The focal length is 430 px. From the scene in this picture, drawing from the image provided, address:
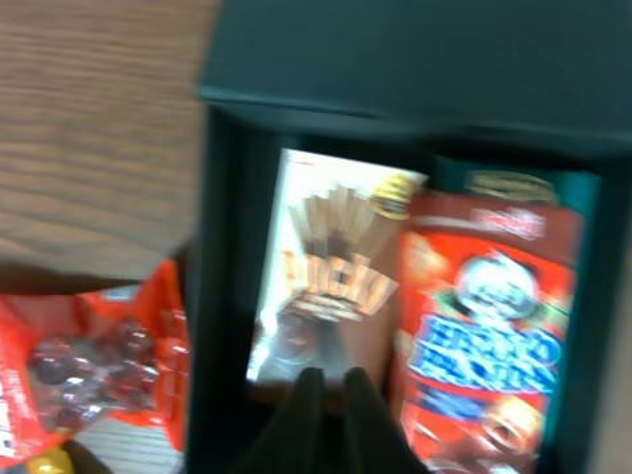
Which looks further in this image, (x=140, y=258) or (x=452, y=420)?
(x=140, y=258)

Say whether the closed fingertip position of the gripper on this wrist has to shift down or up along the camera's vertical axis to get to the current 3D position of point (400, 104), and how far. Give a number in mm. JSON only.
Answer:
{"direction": "up", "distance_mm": 90}

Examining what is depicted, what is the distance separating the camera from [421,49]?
0.191m

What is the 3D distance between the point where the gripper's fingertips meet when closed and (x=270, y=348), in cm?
15.9

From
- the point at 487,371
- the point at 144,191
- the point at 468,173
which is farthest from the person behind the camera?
the point at 144,191

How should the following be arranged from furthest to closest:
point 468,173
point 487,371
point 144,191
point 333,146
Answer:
point 144,191, point 333,146, point 468,173, point 487,371

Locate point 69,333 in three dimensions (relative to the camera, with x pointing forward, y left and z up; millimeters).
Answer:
(253, 144, -57)

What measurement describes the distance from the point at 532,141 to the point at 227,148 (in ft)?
0.475

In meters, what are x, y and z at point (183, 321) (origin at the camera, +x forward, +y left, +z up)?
(0.255, 0.078, -0.050)

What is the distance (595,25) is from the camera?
0.635ft

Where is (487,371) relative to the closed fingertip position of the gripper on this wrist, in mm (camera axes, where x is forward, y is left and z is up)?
(85, -71, -24)

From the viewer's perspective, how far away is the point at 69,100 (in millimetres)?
269

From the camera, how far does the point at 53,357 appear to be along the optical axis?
0.247 meters

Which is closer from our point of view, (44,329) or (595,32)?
(595,32)

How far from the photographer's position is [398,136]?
21.1 cm

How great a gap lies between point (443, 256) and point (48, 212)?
247 mm

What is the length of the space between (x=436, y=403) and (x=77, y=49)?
0.286 meters

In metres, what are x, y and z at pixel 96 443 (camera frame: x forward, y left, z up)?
(0.294, 0.149, -0.140)

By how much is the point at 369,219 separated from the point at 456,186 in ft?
0.160

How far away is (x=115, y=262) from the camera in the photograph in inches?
10.99

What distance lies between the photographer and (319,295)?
9.48 inches

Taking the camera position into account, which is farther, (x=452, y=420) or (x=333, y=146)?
(x=333, y=146)

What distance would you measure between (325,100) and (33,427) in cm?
25.1

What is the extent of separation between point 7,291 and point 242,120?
0.200 meters

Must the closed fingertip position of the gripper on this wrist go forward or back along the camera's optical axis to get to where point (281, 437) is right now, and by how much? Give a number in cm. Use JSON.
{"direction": "back", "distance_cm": 3.2}

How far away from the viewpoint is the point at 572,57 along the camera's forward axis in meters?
0.188

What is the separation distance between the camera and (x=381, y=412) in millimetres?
71
